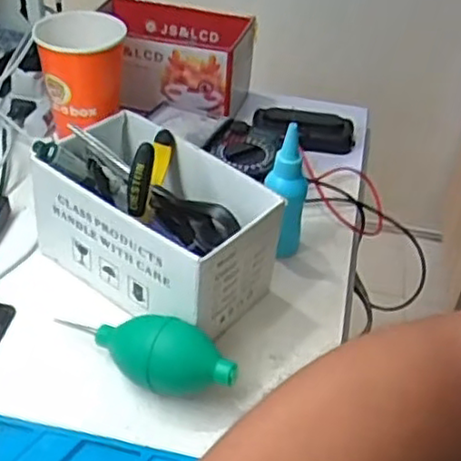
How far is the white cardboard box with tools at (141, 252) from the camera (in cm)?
53.2
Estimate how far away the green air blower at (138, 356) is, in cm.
46.3
